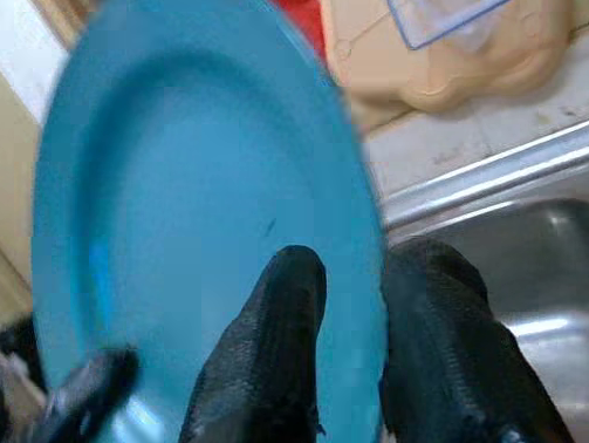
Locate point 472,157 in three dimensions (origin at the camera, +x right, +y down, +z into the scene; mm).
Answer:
(212, -76, 550)

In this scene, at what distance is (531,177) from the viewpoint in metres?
0.478

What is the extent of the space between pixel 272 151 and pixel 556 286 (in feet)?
1.408

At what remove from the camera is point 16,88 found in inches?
39.42

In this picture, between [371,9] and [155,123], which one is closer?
[155,123]

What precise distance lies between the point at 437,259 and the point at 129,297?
0.179 meters

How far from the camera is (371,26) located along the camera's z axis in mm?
528

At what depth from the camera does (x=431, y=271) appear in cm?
8.2

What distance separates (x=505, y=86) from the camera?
481 millimetres

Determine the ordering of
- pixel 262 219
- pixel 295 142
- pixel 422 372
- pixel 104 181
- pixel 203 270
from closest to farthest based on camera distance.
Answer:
pixel 422 372 → pixel 295 142 → pixel 262 219 → pixel 203 270 → pixel 104 181

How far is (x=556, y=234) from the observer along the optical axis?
43.3 cm

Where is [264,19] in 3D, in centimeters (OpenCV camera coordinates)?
(-0.8, -5.0, 11.6)

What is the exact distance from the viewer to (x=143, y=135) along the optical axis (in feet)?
0.649

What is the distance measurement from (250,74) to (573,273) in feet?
1.396

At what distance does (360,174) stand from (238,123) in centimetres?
6.9

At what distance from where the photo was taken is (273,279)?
0.275 feet

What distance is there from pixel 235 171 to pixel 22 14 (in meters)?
0.955

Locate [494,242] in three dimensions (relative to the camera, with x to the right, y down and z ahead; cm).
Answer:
(20.7, 2.1, 47.8)

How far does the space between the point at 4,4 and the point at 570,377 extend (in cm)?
109.2

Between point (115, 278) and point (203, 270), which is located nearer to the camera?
point (203, 270)

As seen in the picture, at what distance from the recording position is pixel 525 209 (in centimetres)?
44.8

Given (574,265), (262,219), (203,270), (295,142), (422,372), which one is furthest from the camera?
(574,265)

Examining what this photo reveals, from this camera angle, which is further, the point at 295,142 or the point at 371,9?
the point at 371,9
